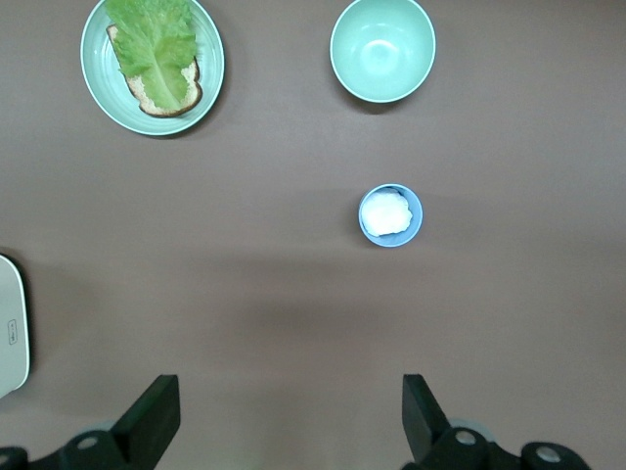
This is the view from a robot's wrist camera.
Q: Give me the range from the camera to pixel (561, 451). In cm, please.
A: 9.4 centimeters
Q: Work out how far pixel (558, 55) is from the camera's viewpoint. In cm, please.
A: 53.1 centimeters
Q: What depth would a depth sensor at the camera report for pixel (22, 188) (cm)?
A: 57.9 centimeters
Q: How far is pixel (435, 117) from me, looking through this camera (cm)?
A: 54.9 centimeters
